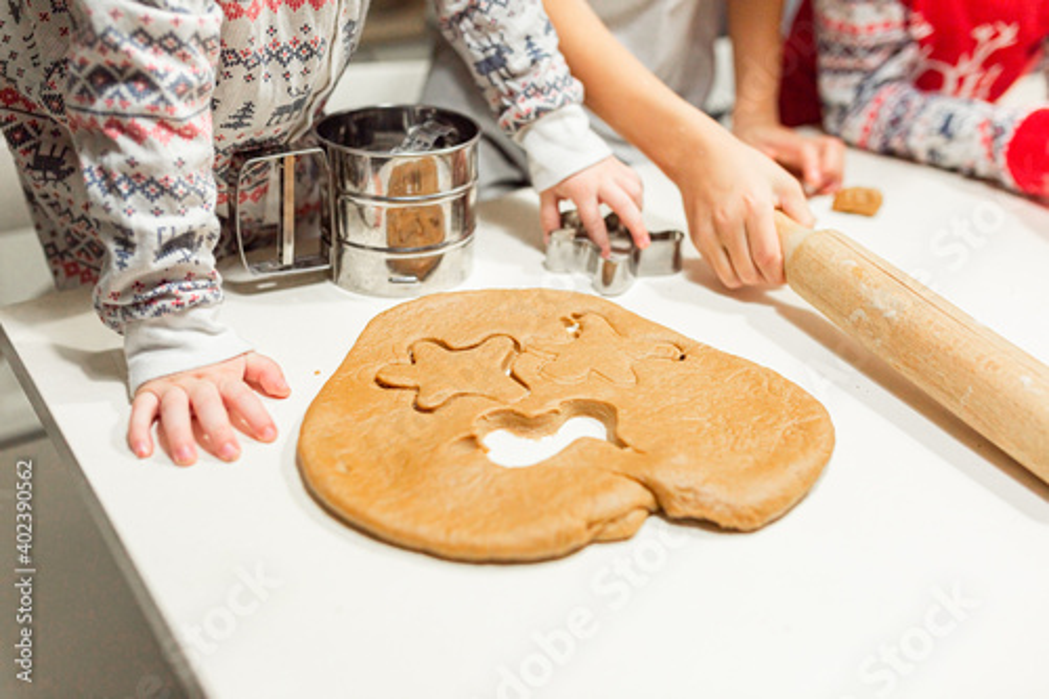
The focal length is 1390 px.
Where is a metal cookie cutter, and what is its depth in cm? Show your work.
Position in the image: (622, 257)
Opposite edges: (546, 248), (680, 261)
Apparent span = √((680 - 546)² + (261 - 248)²) = 135 px
Real span ≈ 9.0 cm
Depth = focal length × real span / apparent span = 1390 × 9.0 / 135 = 92.7 cm
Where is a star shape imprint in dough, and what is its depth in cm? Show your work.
Position in the image: (456, 372)
Opposite edges: (376, 376), (527, 389)
Apparent span = √((527 - 376)² + (389 - 376)²) = 152 px
Real span ≈ 8.5 cm
Depth = focal length × real span / apparent span = 1390 × 8.5 / 152 = 77.7 cm
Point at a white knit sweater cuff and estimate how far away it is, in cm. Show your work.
Position in the image: (177, 345)
Opposite edges: (124, 355), (233, 332)
Apparent span = √((233 - 124)² + (355 - 332)²) = 111 px
Real span ≈ 6.1 cm
Depth = focal length × real span / apparent span = 1390 × 6.1 / 111 = 76.4 cm
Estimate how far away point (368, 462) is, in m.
0.710
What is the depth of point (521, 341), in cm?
81.1
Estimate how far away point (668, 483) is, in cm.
69.5
